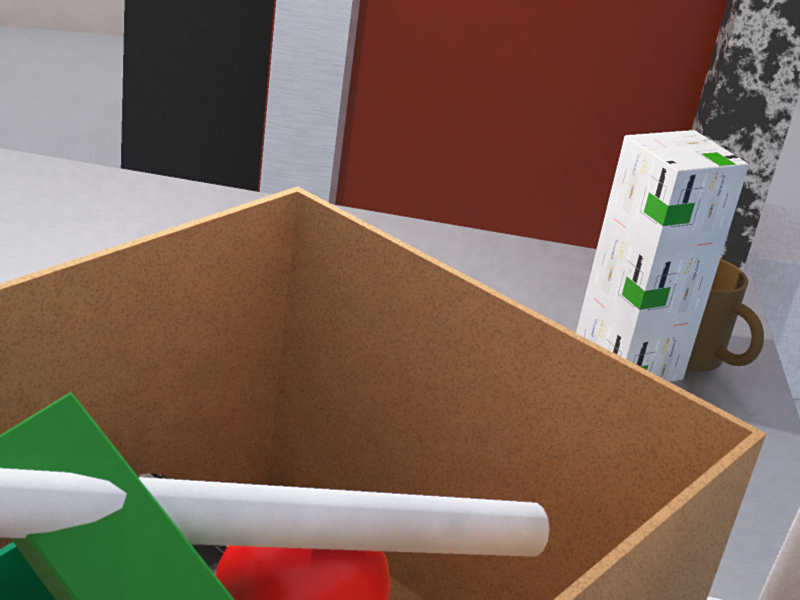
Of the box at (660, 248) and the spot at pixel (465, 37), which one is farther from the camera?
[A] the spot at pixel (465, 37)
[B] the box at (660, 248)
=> [A]
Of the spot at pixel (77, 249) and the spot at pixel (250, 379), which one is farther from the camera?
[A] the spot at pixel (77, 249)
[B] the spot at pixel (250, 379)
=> [A]
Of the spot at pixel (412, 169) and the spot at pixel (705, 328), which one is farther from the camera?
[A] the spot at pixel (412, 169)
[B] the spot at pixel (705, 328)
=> [A]
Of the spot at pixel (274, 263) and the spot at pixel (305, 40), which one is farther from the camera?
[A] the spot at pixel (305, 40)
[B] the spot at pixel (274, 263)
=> [A]
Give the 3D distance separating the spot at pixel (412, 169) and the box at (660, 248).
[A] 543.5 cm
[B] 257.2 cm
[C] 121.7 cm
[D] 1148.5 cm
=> [C]
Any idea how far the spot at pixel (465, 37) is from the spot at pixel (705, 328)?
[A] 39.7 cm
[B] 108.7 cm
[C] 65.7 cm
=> [B]
